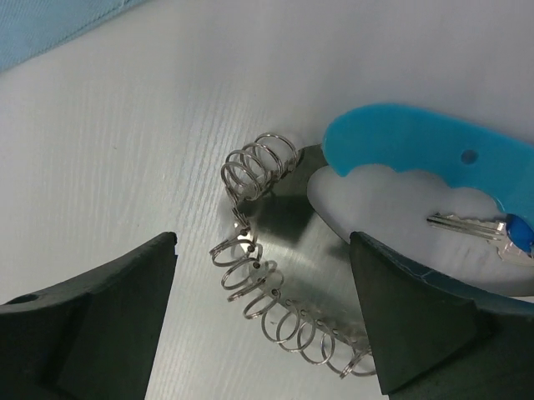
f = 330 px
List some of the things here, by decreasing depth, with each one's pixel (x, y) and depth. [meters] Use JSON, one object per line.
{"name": "key", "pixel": [495, 232], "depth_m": 0.146}
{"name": "blue handled metal tool", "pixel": [402, 138], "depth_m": 0.141}

